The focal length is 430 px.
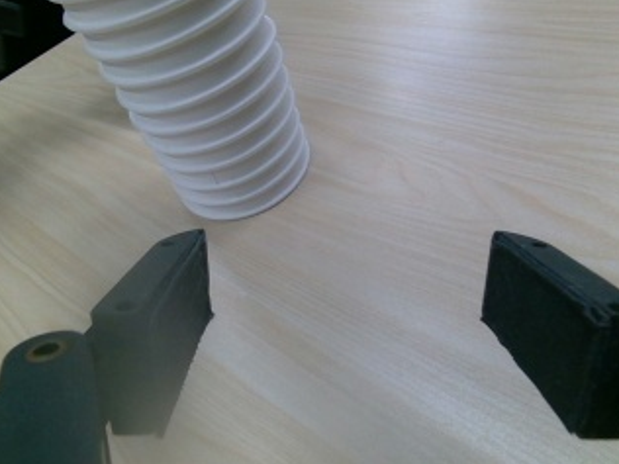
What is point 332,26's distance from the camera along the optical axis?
37.3 cm

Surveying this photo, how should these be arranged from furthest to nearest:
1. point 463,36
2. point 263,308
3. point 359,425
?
point 463,36 > point 263,308 > point 359,425

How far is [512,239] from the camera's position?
9.4cm

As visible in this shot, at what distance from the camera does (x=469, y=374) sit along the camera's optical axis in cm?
16.4

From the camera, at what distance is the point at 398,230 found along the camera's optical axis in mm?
215

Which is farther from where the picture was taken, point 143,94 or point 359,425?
point 143,94

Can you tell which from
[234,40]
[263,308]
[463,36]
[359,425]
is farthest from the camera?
[463,36]

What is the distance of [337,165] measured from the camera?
256mm

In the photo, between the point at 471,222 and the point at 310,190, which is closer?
the point at 471,222

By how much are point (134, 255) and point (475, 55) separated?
10.28 inches

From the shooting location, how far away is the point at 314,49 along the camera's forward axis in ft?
1.160

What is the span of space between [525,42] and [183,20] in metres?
0.240

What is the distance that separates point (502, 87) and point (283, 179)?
0.152 metres

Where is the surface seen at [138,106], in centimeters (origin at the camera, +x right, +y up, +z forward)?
(-8.1, 5.9, 20.0)

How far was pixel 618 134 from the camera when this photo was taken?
0.726 ft

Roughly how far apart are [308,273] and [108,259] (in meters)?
0.125

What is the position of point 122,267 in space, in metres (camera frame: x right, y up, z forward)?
(-0.108, -0.020, 0.245)

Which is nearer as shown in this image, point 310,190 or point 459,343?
point 459,343

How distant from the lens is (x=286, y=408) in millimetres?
172

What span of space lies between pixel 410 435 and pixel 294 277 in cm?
8.9

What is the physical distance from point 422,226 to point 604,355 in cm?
14.7

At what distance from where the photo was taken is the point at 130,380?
0.069 metres

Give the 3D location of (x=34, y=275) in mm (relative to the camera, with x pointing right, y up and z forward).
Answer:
(-168, -26, 258)
